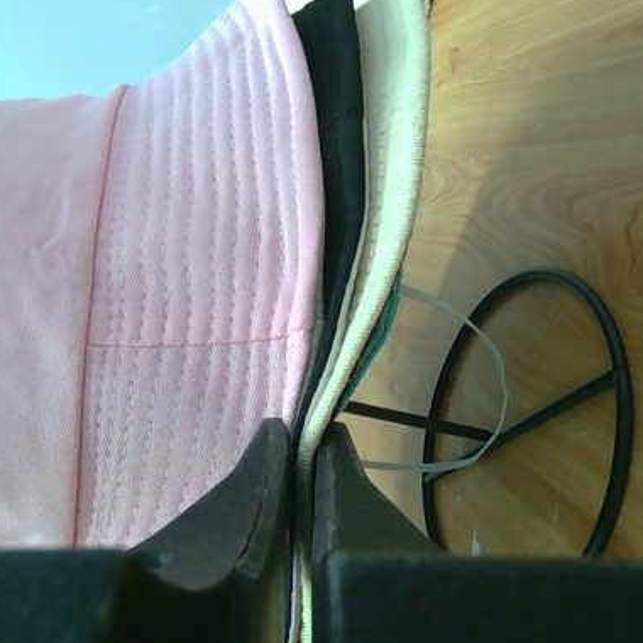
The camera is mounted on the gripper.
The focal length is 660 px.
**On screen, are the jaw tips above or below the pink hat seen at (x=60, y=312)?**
Below.

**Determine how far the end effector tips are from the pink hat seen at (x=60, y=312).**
6.6 centimetres.

